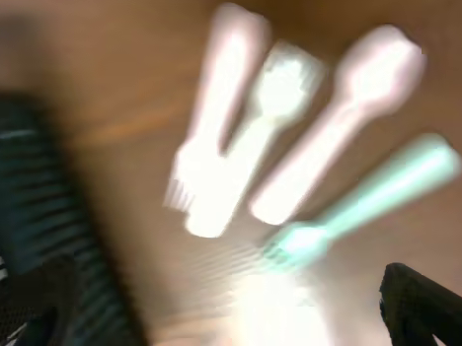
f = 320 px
The left/right displacement of the forks at <298, 244> relative to the tool tip is 2 inches right.
The forward distance from the fingertips along the approach axis to the forks at <298, 244> is 5 inches.
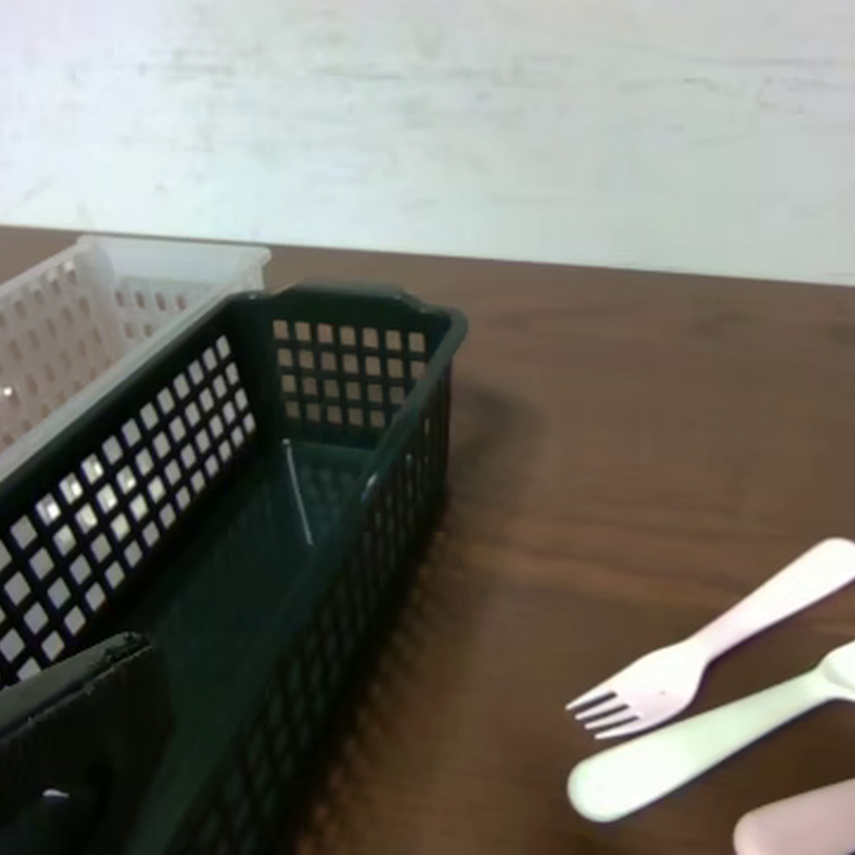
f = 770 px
The left/right displacement of the black basket at <250, 571> relative to the tool tip is 5 inches left.
The forward distance from the fingertips along the approach axis to the black basket at <250, 571> is 8 inches.
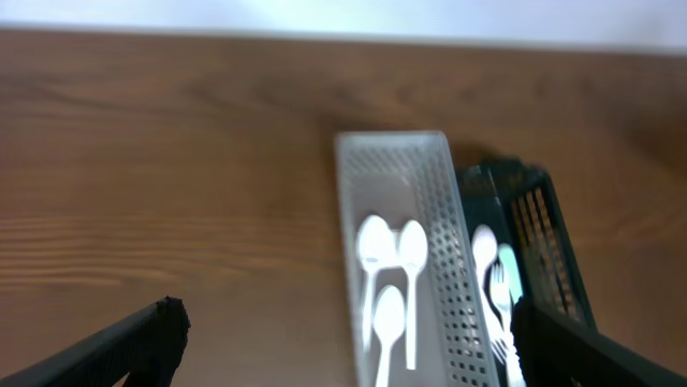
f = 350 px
The left/right displacement of the green container at <542, 232> relative to the tool tip is 9 inches right.
The forward distance from the fingertips along the approach axis to the green container at <542, 232> is 11 inches.
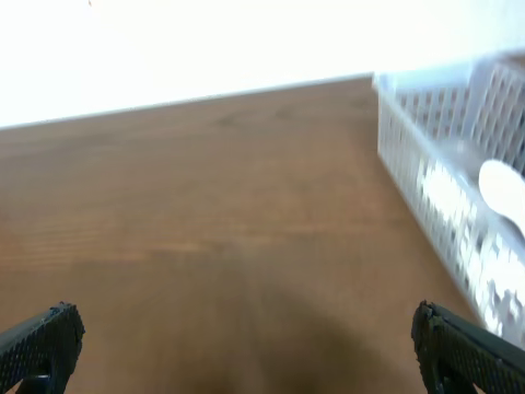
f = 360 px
The left/right displacement of the spoon at <509, 197> relative to the tool tip is 9 inches right.
The forward distance from the fingertips along the approach axis to the spoon at <509, 197> is 8 inches.
